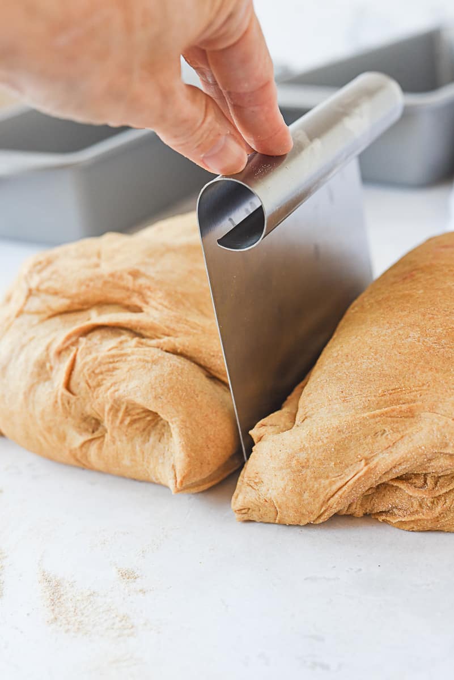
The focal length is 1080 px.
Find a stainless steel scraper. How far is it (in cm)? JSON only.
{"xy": [297, 253], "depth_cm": 40.2}
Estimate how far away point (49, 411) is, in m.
0.385
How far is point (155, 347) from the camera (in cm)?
38.4
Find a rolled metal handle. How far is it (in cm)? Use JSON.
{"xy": [303, 164], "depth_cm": 35.1}
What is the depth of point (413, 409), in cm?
33.6
